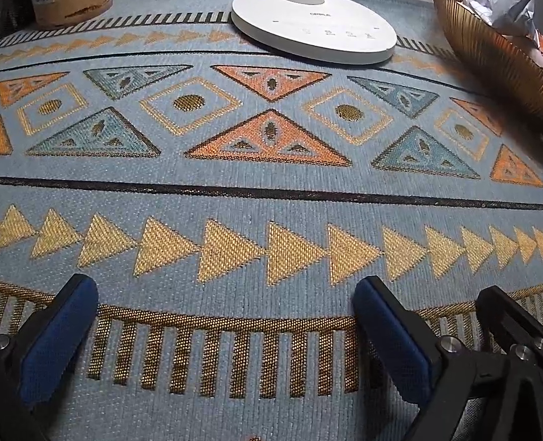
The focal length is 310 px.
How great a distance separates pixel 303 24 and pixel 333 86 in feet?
0.229

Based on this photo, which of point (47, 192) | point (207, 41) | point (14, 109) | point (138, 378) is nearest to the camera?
point (138, 378)

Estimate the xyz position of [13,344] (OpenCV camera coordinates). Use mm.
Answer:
(-65, 36, 54)

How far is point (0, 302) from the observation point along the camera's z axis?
0.092m

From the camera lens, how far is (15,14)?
0.670 feet

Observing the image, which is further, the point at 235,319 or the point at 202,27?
the point at 202,27

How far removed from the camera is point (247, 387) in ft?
0.321

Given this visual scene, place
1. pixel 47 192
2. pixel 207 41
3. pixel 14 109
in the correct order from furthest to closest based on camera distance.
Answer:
pixel 207 41, pixel 14 109, pixel 47 192

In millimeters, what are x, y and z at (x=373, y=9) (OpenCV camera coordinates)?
(138, -251, 295)

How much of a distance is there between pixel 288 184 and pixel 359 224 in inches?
1.54

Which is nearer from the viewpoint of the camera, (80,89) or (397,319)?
(397,319)

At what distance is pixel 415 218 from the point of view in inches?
5.76

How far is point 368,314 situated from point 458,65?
1.013 ft

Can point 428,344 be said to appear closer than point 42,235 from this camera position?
Yes

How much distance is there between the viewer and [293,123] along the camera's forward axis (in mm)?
169

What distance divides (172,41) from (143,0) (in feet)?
0.428

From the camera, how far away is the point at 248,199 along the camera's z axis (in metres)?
0.139

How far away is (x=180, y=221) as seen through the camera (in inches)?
5.04

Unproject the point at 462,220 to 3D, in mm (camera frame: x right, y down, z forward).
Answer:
(109, 3, 150)

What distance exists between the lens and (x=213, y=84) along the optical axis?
18.1 centimetres

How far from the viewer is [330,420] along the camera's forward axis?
3.72 inches

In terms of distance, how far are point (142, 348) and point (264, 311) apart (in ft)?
0.157

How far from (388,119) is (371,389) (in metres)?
0.158
